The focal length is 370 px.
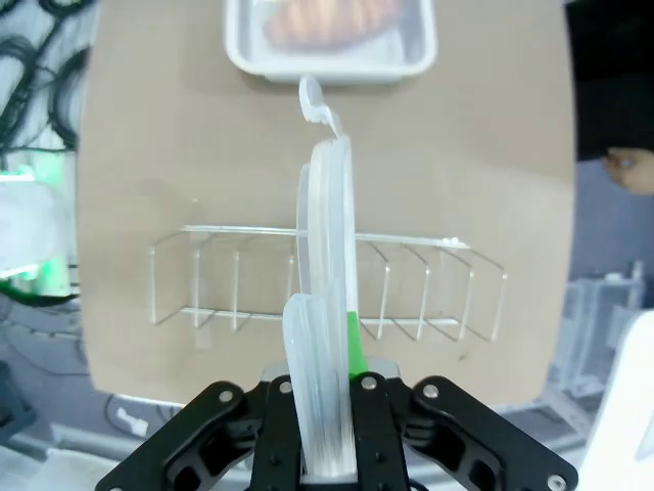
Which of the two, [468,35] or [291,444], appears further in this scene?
[468,35]

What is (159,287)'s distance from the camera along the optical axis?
378mm

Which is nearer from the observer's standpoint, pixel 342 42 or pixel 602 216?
pixel 342 42

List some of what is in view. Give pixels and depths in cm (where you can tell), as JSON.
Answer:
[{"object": "wire rack", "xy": [429, 281]}, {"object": "counter", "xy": [153, 152], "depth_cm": 35.5}, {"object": "lidded container", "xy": [329, 41], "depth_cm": 34.9}, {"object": "lid", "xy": [324, 307]}]

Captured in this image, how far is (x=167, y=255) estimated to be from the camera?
0.373 m

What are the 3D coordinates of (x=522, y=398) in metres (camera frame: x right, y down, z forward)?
(0.268, 0.197, 0.435)

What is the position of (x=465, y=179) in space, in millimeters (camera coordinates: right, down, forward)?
(152, -83, 384)

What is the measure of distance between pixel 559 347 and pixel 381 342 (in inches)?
52.77

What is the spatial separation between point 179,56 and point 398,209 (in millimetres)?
289

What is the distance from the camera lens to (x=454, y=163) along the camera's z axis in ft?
1.248

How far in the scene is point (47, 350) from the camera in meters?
1.242

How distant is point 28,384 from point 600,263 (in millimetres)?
2728

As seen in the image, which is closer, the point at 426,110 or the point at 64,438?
the point at 426,110

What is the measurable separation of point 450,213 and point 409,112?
0.386 ft

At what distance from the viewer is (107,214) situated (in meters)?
0.361

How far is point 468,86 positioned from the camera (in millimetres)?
368

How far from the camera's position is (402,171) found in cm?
37.8

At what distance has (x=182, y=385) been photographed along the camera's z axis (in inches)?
15.60
